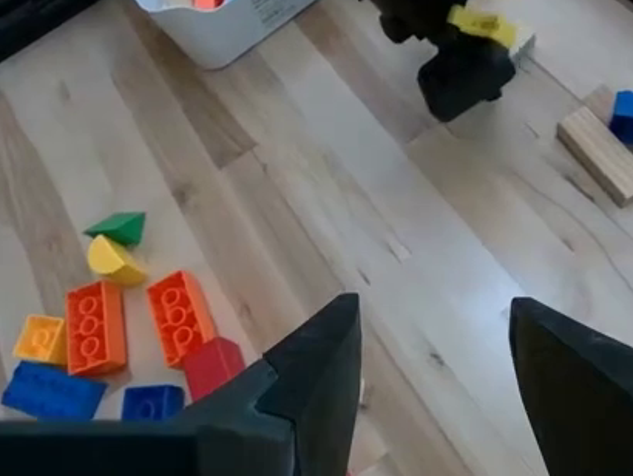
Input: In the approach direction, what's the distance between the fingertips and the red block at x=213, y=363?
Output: ~179 mm
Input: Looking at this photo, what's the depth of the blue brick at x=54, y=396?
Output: ~346 mm
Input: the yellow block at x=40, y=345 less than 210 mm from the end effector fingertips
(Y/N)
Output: N
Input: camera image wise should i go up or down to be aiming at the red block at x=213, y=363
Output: down
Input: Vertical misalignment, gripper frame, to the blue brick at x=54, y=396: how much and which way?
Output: 173 mm down
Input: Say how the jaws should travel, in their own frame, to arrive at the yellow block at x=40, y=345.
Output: 265 mm left, 150 mm down, 213 mm forward
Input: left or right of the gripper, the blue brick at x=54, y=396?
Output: left
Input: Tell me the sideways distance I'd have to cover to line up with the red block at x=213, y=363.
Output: 125 mm left
